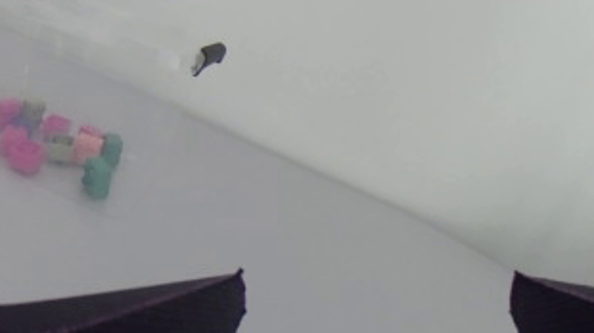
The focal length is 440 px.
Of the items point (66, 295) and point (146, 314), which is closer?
point (146, 314)

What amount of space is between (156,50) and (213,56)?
0.093 meters

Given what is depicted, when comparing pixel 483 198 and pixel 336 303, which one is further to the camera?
pixel 483 198

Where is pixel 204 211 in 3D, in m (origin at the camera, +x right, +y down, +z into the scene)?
(-0.110, 0.052, 0.503)

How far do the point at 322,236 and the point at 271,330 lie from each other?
222 mm

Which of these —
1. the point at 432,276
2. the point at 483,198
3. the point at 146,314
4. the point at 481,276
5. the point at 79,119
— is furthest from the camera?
the point at 483,198

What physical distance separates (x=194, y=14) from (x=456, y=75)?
1.631 feet

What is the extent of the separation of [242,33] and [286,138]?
21.1 centimetres

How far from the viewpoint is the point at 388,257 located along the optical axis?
22.80 inches

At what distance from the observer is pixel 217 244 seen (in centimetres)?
45.3

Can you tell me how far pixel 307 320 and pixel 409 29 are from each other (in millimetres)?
541

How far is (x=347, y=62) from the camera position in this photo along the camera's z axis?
753mm

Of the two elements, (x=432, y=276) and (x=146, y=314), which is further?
(x=432, y=276)

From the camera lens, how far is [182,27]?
2.565 ft

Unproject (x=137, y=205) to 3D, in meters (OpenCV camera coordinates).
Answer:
(-0.175, 0.041, 0.450)

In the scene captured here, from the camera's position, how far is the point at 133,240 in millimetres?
396

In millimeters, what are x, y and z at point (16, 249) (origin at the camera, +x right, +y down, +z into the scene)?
(-240, 66, 307)

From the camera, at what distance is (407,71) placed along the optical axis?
2.430 ft

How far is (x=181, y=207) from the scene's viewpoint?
1.607 feet

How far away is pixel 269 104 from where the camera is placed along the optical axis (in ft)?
2.607

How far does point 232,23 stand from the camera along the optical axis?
2.515ft

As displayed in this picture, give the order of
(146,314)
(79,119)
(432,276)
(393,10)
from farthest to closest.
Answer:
(393,10), (432,276), (79,119), (146,314)

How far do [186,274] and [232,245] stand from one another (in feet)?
0.280
